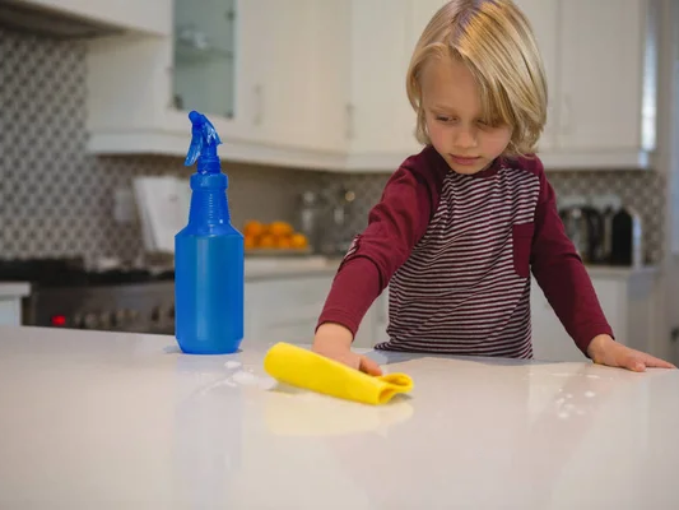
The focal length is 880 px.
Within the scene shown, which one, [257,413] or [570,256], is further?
[570,256]

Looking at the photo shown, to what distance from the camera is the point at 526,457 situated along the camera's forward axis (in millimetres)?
539

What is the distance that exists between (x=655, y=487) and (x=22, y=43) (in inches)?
104

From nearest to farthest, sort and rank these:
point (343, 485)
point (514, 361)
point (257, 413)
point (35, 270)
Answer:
1. point (343, 485)
2. point (257, 413)
3. point (514, 361)
4. point (35, 270)

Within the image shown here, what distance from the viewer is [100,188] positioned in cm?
308

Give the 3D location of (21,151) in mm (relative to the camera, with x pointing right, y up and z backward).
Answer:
(-993, 324, -2747)

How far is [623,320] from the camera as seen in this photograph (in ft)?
10.3

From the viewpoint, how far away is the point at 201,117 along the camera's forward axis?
3.20ft

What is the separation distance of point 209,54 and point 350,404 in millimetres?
2695

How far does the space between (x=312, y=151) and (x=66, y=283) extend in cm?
166

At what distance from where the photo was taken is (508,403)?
705 millimetres

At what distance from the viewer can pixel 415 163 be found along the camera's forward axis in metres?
1.21

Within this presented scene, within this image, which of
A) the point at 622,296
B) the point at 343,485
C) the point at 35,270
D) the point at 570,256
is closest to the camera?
the point at 343,485

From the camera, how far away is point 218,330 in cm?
96

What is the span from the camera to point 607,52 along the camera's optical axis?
3353 mm

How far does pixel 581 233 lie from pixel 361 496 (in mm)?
3196

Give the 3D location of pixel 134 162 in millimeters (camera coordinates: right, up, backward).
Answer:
(-754, 339, -3235)

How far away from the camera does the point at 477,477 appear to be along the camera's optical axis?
0.50 metres

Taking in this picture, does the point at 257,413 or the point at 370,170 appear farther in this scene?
the point at 370,170

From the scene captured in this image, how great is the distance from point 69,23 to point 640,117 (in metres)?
2.08

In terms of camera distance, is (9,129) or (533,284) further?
(533,284)

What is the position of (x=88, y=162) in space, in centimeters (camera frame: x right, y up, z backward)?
(-86, 32, -303)

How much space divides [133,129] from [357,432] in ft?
8.18
